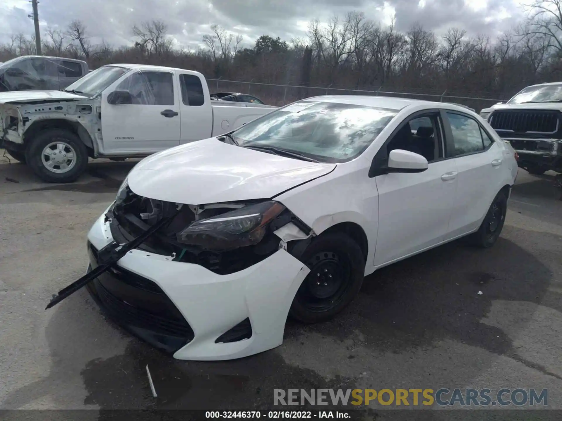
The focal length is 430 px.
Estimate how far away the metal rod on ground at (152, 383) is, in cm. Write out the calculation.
Edges: (146, 365), (155, 397)
True span ≈ 19.8 cm
Span in the image = sqrt((155 - 146)^2 + (397 - 365)^2) = 33 px
Depth = focal length * true span / span in the image = 430 * 19.8 / 33 = 258.0 cm
